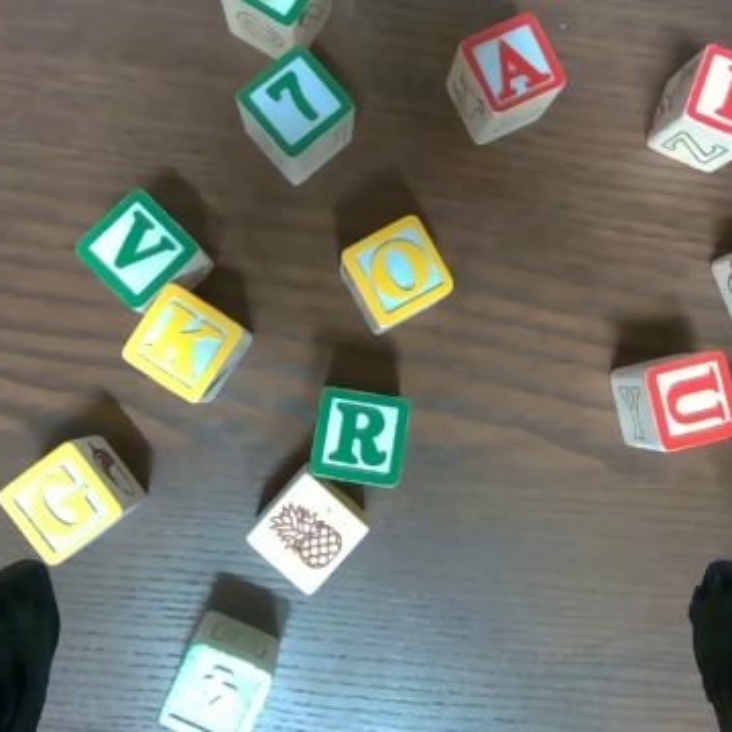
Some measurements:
Q1. 10 millimetres: is the pineapple cube at pixel [310, 533] wider than that?
Options: Yes | No
A1. Yes

